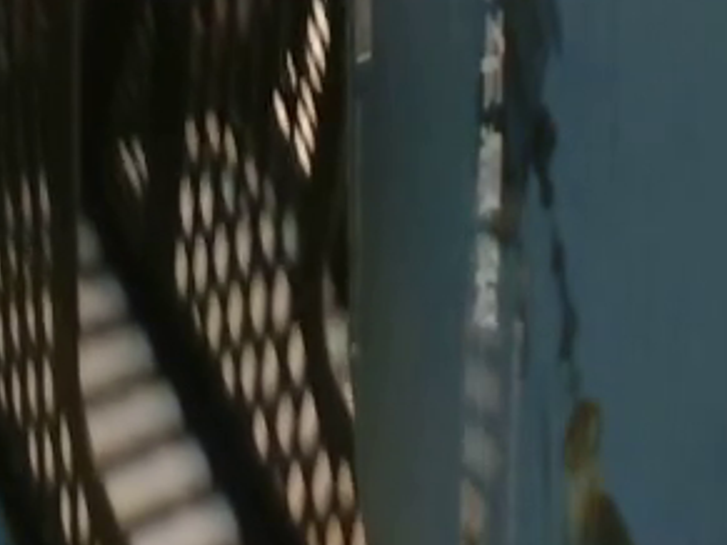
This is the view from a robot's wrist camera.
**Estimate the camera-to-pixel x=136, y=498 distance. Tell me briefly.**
The z-distance from the camera to pixel x=136, y=498 is 53.1 centimetres.

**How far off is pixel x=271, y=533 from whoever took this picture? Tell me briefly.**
From where the picture was taken, pixel x=271, y=533 is about 54.0 centimetres away.

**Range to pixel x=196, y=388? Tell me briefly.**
The camera sees pixel x=196, y=388 at a depth of 55.8 centimetres.

